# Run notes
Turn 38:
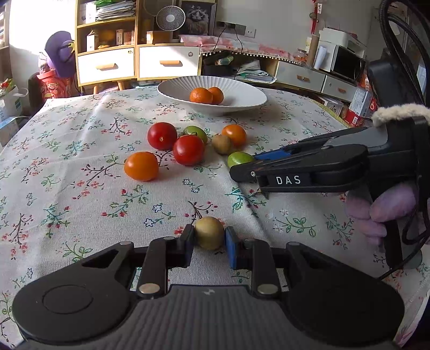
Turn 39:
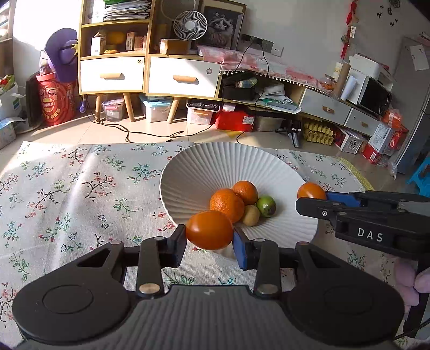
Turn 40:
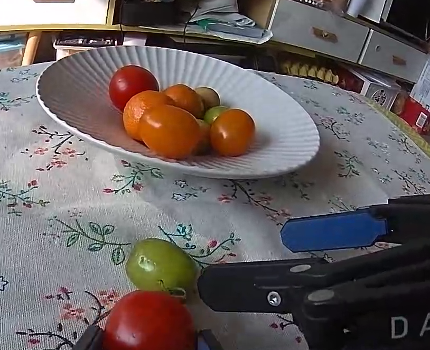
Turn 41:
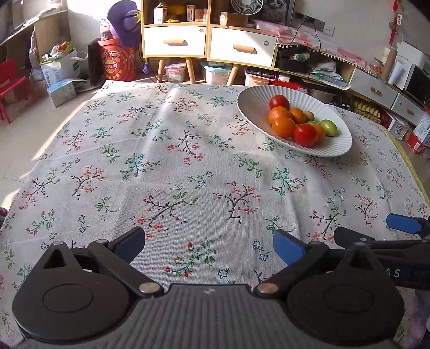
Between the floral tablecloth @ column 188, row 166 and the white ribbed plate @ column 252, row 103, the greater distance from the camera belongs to the white ribbed plate.
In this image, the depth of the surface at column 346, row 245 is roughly 14.2 cm.
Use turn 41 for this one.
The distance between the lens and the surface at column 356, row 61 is 80.6 cm.
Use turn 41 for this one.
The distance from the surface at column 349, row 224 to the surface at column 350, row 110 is 131.6 cm.
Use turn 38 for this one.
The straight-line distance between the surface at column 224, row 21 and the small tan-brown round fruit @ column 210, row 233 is 152.2 cm.
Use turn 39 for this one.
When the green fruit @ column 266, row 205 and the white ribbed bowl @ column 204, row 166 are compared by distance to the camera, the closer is the green fruit.
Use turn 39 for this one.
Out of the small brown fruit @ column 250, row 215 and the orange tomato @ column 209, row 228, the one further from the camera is the small brown fruit.
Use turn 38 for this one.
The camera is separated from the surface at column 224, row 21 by 107.9 cm.
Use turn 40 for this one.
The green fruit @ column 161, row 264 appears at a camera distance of 17.1 cm.
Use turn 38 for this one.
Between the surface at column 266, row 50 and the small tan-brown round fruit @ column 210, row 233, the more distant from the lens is the surface at column 266, row 50.
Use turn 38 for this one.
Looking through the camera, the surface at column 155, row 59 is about 96.5 cm away.
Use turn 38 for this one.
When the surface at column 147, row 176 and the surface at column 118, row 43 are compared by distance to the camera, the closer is the surface at column 147, row 176.
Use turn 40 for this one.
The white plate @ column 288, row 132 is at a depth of 30.0 cm.
